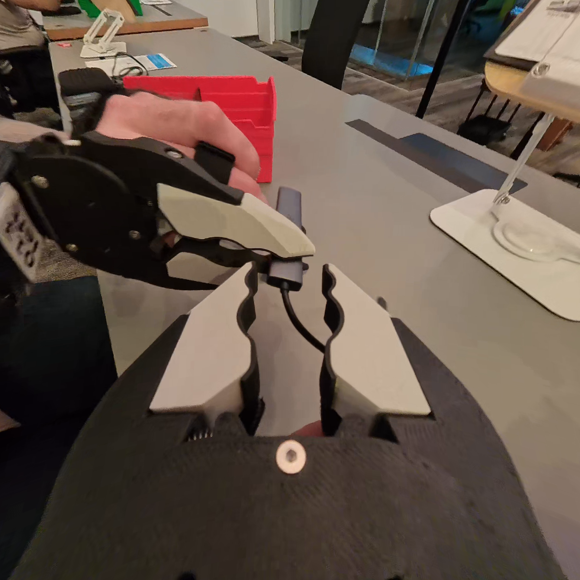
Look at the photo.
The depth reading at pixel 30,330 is 286 mm.
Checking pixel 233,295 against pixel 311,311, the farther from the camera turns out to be pixel 311,311.
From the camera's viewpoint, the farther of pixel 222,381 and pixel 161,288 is pixel 161,288.
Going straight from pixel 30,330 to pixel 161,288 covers 156 mm.
